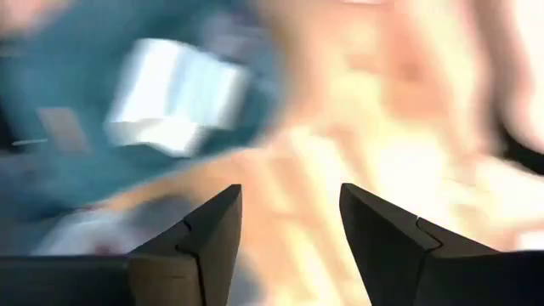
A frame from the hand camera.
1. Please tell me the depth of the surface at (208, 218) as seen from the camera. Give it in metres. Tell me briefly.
From the lens, the surface at (208, 218) is about 0.076 m away.
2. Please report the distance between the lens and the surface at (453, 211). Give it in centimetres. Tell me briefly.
The estimated depth of the surface at (453, 211) from the camera is 29.9 cm.
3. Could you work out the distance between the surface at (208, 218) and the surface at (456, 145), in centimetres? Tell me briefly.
The distance separating the surface at (208, 218) and the surface at (456, 145) is roughly 29.8 cm.
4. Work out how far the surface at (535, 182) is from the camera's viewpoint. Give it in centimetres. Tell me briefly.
The surface at (535, 182) sits 27.0 cm from the camera.
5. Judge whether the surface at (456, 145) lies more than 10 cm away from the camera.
yes
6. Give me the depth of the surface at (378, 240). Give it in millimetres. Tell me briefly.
From the lens, the surface at (378, 240) is about 76 mm away.
